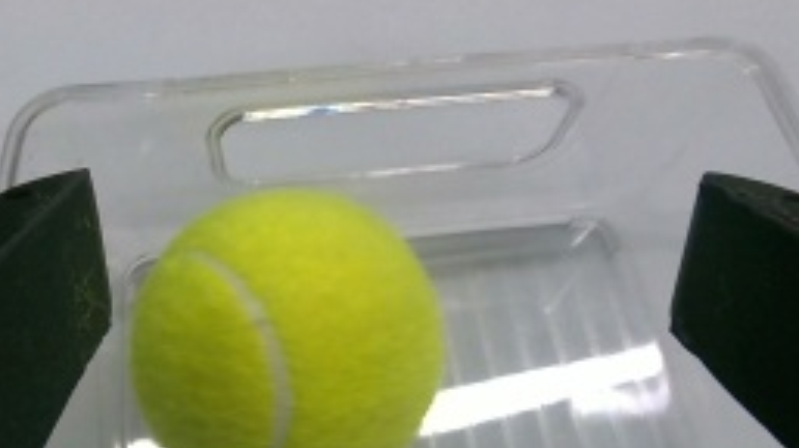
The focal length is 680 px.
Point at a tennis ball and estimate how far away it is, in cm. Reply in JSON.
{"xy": [287, 346], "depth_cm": 12.1}
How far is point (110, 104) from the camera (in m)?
0.135
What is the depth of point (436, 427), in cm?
17.8
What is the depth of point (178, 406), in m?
0.127
